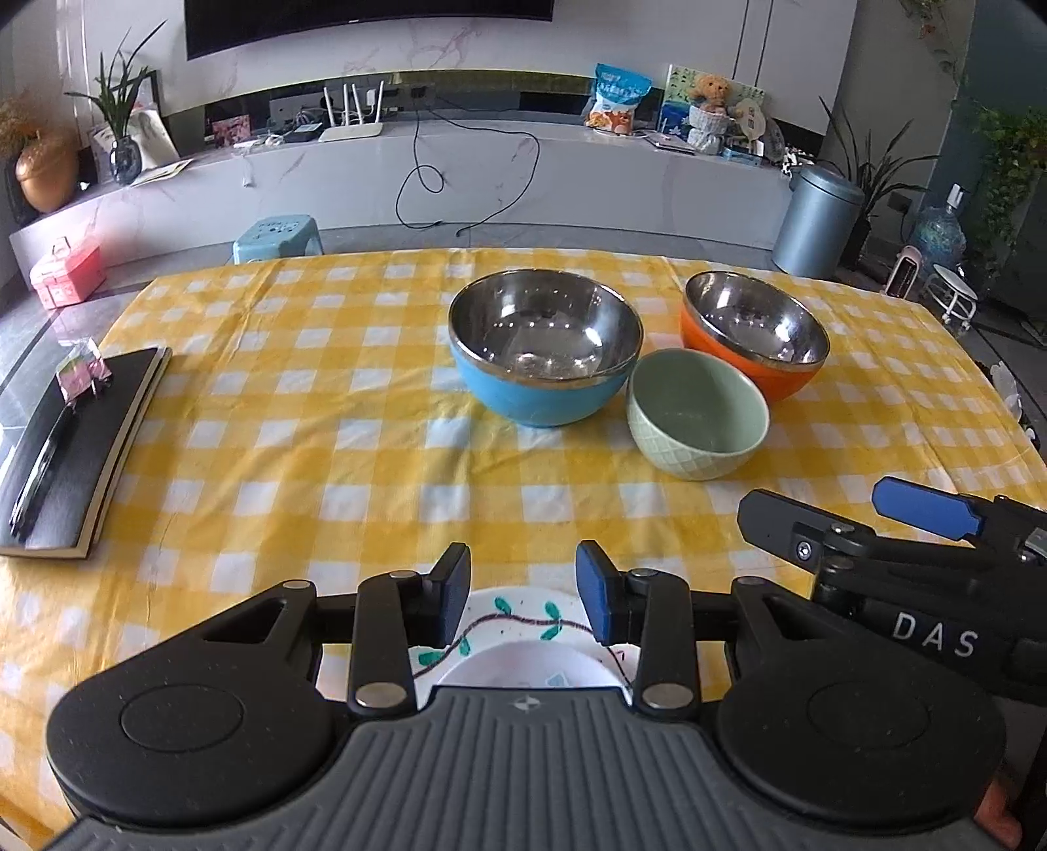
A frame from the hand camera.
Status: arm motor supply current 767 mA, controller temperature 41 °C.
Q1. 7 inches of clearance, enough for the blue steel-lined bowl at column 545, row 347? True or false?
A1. true

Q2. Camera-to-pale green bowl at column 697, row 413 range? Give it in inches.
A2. 13.1

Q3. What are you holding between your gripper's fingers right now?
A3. Nothing

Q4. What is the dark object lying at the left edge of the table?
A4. It is a black notebook with a pen resting on it.

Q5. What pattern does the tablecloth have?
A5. It has a yellow and white checked pattern.

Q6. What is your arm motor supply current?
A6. 767 mA

